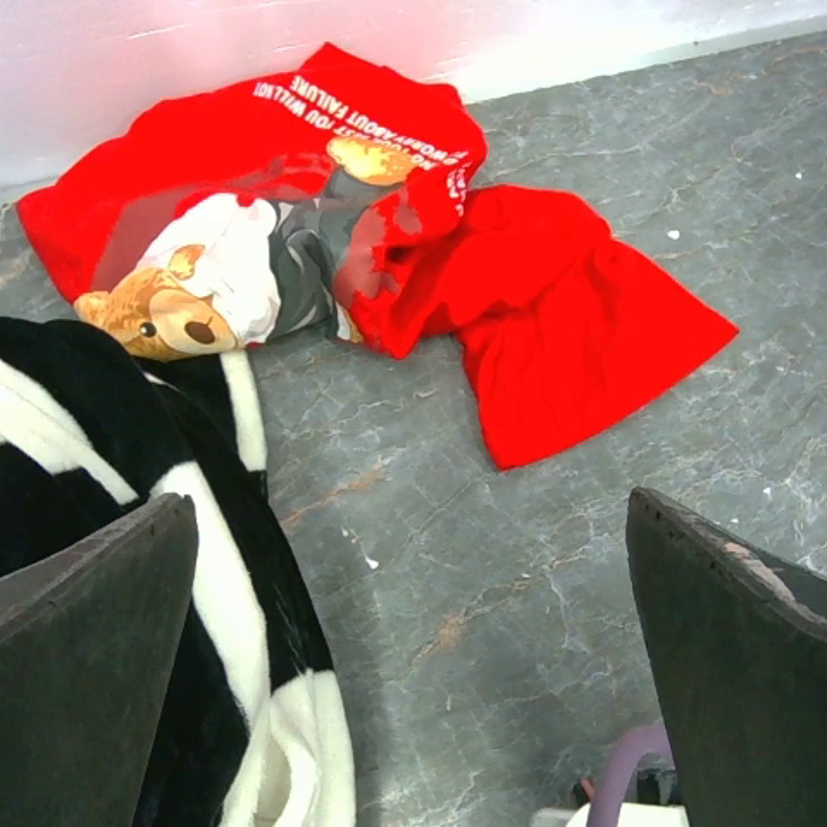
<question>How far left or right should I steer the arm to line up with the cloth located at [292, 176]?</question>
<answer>left: 2.9 inches</answer>
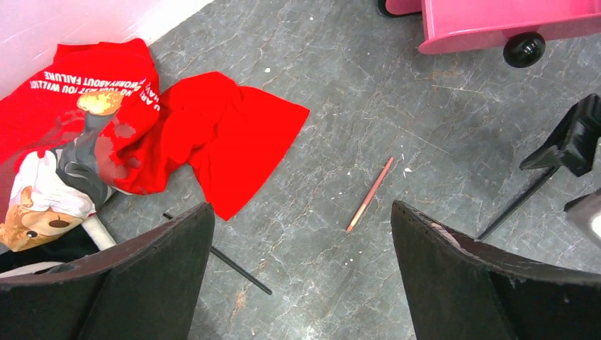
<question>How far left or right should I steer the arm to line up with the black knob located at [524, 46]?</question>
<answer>right: 7.5 inches</answer>
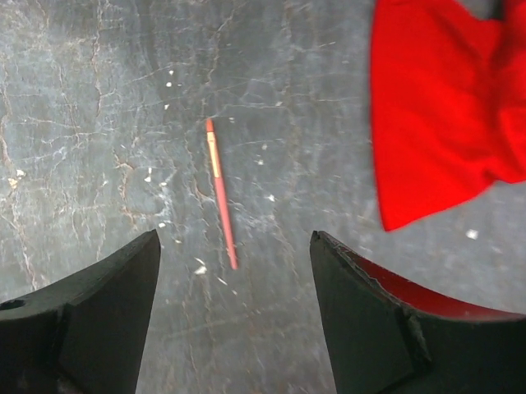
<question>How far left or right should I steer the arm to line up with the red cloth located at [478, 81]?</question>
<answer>right: 6.9 inches</answer>
